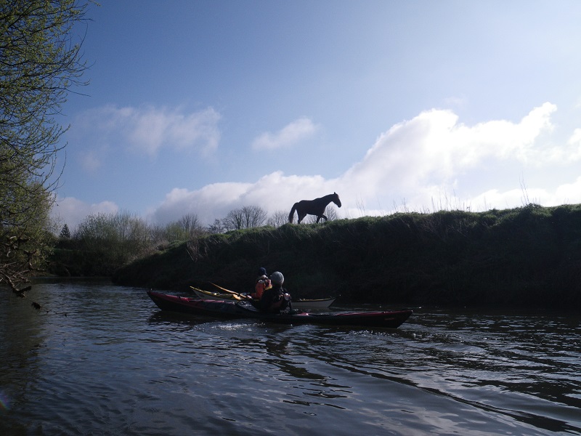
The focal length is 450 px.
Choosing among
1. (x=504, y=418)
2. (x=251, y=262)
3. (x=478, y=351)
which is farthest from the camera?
(x=251, y=262)

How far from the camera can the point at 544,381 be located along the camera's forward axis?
18.6 ft

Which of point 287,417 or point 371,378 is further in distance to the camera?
point 371,378

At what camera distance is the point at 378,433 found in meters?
4.16

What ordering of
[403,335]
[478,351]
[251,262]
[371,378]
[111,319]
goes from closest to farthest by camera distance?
[371,378] < [478,351] < [403,335] < [111,319] < [251,262]

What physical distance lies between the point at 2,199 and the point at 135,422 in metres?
6.24

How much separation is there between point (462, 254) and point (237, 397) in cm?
1289

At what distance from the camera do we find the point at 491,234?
53.4 feet

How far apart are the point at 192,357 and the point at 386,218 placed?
1323cm

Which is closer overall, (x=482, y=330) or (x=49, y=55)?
(x=49, y=55)

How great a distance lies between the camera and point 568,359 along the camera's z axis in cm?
672

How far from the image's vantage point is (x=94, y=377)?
19.8ft

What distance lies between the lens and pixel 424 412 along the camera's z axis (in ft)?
15.5

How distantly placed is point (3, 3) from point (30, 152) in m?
2.28

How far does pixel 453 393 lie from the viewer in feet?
17.3

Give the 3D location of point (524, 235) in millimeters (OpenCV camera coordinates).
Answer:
(8120, 617, 15578)

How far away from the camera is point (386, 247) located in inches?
714

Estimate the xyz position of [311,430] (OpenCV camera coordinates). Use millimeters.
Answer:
(196, 2007, 4246)

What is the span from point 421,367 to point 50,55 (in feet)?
24.2

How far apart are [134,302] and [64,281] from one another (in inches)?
632

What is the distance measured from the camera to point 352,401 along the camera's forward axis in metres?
5.09

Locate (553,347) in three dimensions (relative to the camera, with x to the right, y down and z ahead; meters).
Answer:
(4.41, 2.18, 7.55)

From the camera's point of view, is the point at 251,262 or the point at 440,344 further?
the point at 251,262
